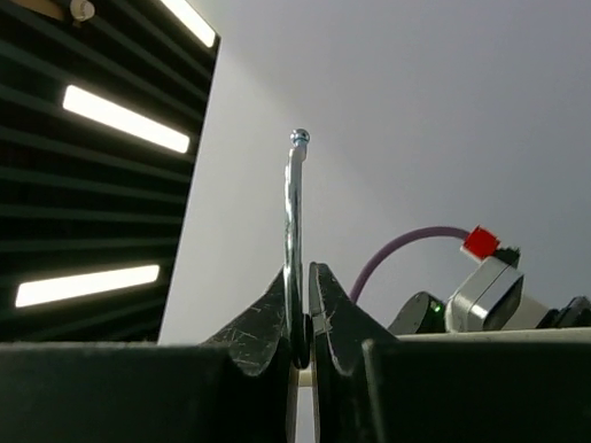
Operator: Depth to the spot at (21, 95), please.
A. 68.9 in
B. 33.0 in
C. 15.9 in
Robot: A.
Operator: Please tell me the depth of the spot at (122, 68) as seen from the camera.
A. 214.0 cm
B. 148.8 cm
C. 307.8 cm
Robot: A.
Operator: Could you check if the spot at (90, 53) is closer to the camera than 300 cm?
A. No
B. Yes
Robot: B.
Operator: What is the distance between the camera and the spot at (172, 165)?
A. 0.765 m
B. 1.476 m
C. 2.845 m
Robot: C.
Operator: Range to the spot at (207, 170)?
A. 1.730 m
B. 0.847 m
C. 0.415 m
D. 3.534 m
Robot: B.
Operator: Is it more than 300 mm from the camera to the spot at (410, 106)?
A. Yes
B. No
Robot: A.
